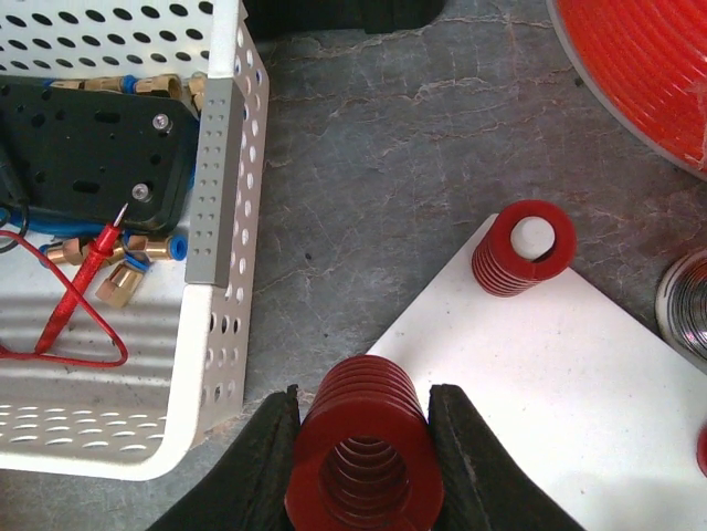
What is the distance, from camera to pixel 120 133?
22.2 cm

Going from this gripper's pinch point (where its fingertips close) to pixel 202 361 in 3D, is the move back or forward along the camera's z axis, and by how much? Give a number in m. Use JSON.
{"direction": "forward", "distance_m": 0.047}

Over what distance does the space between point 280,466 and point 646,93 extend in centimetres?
22.2

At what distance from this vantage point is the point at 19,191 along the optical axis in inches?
8.60

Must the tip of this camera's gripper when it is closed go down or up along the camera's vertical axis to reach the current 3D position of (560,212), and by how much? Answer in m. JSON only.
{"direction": "up", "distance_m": 0.051}

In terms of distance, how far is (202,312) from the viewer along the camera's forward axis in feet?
0.477

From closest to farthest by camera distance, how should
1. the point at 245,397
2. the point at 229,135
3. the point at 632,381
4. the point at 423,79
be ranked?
the point at 229,135
the point at 632,381
the point at 245,397
the point at 423,79

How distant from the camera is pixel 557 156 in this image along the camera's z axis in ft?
0.728

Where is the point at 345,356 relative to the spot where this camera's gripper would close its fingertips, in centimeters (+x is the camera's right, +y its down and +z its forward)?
(-0.4, 1.4, 12.1)

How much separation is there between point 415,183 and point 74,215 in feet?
0.584

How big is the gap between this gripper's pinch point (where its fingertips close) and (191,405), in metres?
0.070

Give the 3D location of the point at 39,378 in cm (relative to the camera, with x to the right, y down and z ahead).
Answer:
(-17.2, 6.3, 23.4)

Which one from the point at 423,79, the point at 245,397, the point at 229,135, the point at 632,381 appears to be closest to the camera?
the point at 229,135

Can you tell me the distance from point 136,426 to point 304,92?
19.2 cm

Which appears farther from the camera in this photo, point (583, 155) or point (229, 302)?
point (583, 155)

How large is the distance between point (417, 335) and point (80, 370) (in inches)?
7.21

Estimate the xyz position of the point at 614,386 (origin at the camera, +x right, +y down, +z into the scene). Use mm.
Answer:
(115, 54, 185)

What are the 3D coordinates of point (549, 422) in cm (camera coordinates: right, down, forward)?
(8.7, 6.9, 18.6)

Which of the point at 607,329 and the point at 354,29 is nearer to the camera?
the point at 607,329

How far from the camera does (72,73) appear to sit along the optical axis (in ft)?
0.824

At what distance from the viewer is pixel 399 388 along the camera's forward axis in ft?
0.326

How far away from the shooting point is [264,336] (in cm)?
22.4

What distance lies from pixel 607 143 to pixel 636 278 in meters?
0.071

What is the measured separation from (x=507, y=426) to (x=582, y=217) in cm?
10.9

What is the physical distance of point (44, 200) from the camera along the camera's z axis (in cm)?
22.1

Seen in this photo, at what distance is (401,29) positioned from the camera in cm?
24.5

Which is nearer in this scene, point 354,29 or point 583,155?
point 583,155
